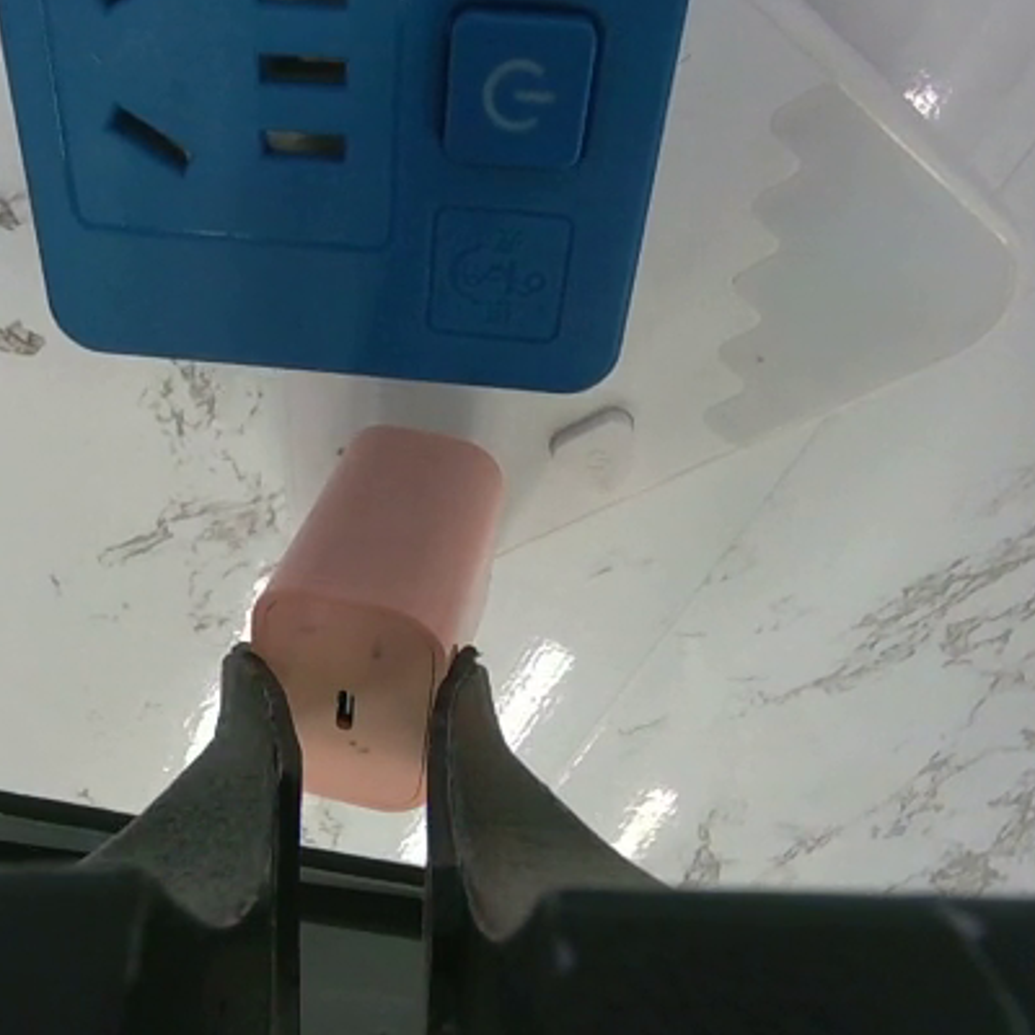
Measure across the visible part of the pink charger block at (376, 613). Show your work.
Physical size ≈ 2.7 cm
Opposite edges: (271, 581), (466, 641)
Apparent size = sqrt((466 - 271)^2 + (641 - 581)^2) = 204 px
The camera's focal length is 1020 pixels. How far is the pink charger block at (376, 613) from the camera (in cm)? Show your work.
Depth = focal length * physical size / apparent size = 1020 * 2.7 / 204 = 13.5 cm
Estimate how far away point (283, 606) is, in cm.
13.1
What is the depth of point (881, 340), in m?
0.157
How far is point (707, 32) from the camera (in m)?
0.133
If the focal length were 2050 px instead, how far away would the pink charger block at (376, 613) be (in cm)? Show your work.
Depth = focal length * physical size / apparent size = 2050 * 2.7 / 204 = 27.1 cm
